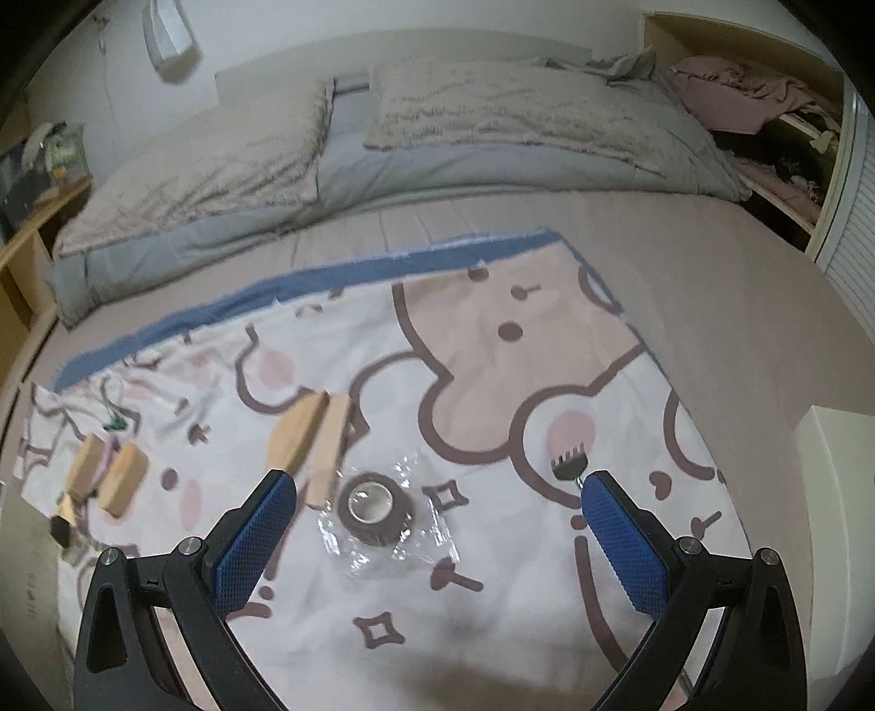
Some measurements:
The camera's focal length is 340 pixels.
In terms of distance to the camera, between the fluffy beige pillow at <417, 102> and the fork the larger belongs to the fluffy beige pillow.
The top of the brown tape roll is 23 mm above the bed.
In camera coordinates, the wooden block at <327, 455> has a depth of 246 mm.
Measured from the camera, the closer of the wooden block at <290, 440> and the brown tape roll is the brown tape roll.
